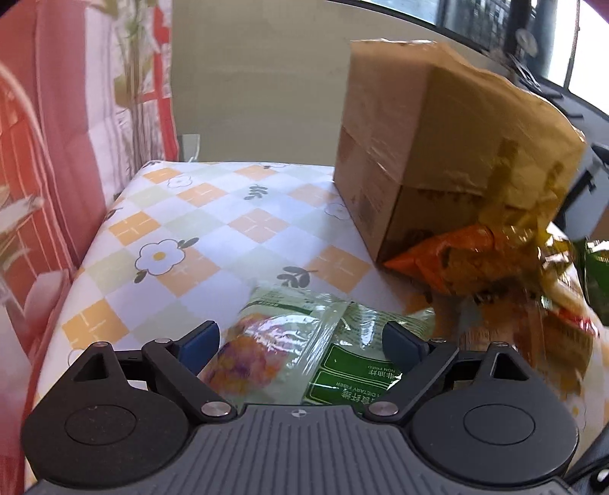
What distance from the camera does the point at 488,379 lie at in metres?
0.064

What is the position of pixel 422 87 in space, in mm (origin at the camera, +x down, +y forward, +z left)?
(-135, 180, -97)

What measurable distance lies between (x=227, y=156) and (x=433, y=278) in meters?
1.368

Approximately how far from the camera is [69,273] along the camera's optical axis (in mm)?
266

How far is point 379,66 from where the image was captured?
23.5cm

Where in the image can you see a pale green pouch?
[281,343]

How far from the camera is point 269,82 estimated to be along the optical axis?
3.850 feet

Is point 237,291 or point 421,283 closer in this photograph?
point 237,291

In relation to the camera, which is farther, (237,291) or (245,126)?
(245,126)

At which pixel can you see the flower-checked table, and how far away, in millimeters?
(212, 213), 344 millimeters

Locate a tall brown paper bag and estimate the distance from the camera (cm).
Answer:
(437,152), 21.5 cm

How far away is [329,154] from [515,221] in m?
1.369

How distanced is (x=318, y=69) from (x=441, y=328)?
4.499ft

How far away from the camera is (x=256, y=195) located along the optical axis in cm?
38.7

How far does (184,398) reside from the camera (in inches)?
2.48

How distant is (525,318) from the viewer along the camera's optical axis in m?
0.185

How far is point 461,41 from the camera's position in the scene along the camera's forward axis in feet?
3.880

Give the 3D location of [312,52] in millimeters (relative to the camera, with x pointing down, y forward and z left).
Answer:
(-993, 1111, -63)

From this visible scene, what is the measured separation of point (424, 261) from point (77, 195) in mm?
411

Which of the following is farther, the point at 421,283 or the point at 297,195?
the point at 297,195
